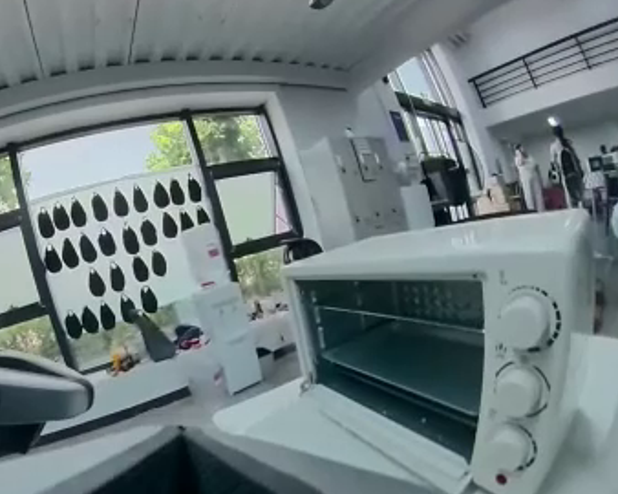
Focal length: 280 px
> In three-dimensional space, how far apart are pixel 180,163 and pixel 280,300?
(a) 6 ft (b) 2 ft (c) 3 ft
a
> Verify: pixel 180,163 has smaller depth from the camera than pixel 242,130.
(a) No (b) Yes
b
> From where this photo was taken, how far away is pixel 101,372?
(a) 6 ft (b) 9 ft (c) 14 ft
a
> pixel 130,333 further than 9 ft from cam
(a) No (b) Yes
a
